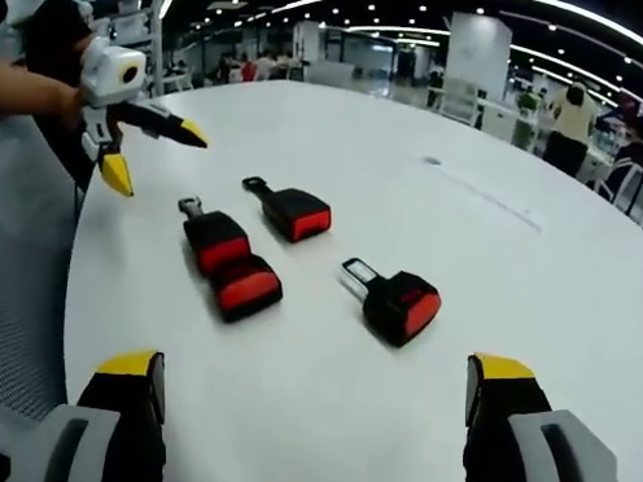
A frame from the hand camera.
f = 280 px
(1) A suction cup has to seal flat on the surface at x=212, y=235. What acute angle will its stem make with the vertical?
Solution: 4°.
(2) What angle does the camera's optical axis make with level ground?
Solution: 38°.
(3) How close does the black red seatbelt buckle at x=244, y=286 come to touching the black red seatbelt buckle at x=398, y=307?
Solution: 0.060 meters.
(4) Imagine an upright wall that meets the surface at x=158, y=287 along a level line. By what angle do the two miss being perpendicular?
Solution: 0°.
